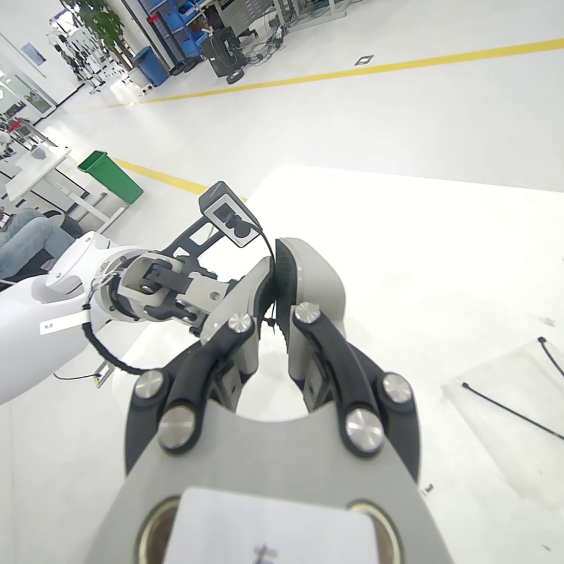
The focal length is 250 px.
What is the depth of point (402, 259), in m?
0.355
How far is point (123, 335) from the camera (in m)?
1.482
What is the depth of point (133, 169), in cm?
297.1
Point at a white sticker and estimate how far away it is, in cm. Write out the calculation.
Pixel: (218, 526)
Opposite edges: (174, 525), (373, 525)
Apparent size = 373 - 174 = 199 px
True size ~ 3.5 cm
Distance from the camera = focal length * true size / apparent size = 250 * 3.5 / 199 = 4.4 cm
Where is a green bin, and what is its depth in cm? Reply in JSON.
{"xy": [98, 164], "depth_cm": 217.8}
